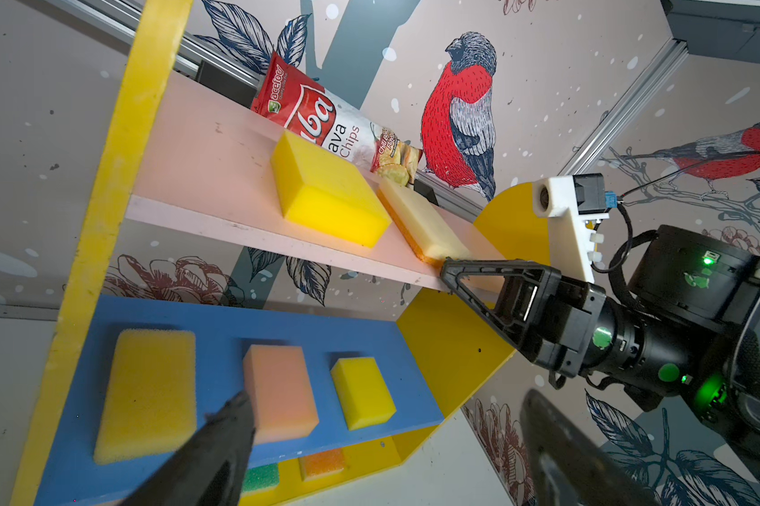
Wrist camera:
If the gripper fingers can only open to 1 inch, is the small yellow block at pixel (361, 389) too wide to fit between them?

yes

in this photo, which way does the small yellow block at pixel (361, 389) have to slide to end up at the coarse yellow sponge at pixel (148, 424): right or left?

left

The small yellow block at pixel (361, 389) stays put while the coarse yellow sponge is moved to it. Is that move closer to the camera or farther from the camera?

farther

